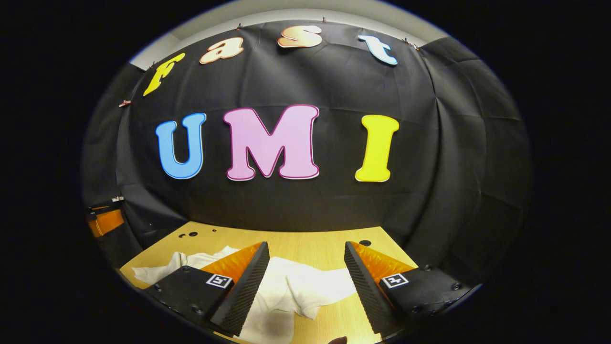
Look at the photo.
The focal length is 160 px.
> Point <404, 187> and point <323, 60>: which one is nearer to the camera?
point <323, 60>
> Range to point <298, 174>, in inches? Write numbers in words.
twenty-three inches
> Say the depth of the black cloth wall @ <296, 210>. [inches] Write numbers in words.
twenty-five inches
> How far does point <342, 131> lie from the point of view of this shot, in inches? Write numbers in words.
twenty-two inches
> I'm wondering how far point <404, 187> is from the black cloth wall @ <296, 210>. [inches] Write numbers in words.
twenty-one inches
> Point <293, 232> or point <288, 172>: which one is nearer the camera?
point <288, 172>
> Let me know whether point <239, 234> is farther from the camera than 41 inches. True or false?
false
